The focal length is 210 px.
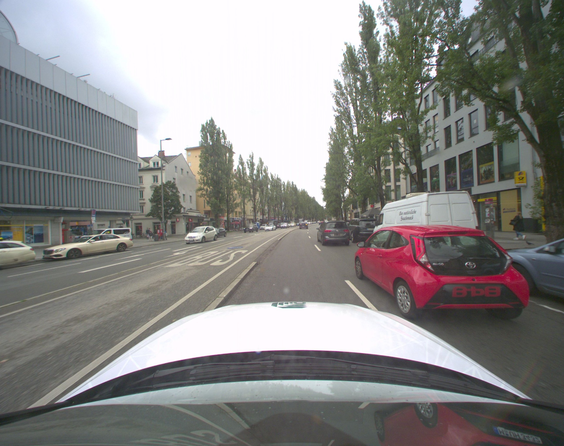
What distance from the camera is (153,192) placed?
41590 millimetres

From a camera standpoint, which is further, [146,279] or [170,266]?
[170,266]

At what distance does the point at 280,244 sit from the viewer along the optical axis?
578 inches

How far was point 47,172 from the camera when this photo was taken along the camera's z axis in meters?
23.2

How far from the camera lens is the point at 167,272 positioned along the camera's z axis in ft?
21.2

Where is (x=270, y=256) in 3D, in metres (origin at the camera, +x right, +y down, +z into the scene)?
(-0.73, 1.56, 9.70)

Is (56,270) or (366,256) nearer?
(366,256)

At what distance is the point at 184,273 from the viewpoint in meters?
6.23

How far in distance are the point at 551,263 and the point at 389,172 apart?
102 ft

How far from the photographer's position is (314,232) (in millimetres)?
30338

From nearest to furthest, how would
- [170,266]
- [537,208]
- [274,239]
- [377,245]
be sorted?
[377,245], [170,266], [537,208], [274,239]

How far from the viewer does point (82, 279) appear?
22.3 ft

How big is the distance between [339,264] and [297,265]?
57.2 inches

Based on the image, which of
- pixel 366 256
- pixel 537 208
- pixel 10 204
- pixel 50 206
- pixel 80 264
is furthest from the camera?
pixel 50 206

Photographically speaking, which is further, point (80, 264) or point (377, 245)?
point (80, 264)

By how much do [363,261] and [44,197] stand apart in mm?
33325

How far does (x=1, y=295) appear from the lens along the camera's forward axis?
17.9 feet

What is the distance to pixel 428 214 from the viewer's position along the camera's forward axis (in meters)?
7.51

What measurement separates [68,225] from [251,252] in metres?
38.6

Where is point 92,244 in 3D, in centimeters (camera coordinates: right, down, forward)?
(-1319, 154, 1440)

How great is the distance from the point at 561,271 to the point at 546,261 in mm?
254

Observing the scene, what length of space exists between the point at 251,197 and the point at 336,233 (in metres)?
60.0

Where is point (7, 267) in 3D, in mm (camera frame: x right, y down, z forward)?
(-14122, 2302, 10693)
